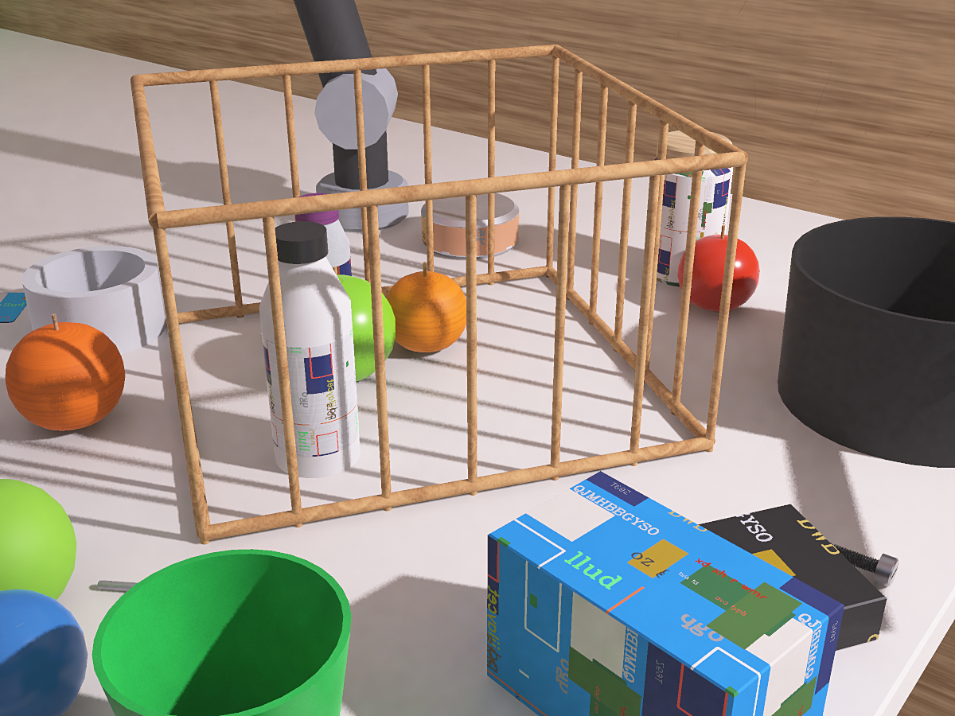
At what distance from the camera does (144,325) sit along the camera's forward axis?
31.01 inches

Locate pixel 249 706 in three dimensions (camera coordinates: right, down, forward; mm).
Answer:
(-95, 146, 458)

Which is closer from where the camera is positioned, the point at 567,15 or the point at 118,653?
the point at 118,653

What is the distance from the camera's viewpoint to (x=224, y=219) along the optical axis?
1.672ft

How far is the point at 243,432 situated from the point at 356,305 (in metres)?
0.108

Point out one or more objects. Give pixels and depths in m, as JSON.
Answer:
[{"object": "box", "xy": [649, 615], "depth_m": 0.417}, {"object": "bolt", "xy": [875, 566], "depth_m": 0.555}]

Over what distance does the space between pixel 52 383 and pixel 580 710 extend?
37.9 cm

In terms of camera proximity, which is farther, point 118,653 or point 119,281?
point 119,281

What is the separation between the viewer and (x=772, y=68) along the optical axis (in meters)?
1.003

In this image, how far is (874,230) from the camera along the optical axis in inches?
29.67

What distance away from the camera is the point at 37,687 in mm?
443

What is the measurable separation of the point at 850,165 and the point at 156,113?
819mm

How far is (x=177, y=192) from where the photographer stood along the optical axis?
108.7cm

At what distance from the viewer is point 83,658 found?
0.466 meters

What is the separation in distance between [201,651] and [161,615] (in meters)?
0.027

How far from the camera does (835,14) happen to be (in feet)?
3.115

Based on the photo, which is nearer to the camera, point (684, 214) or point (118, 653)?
point (118, 653)

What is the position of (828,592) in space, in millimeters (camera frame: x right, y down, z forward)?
(164, 109, 512)
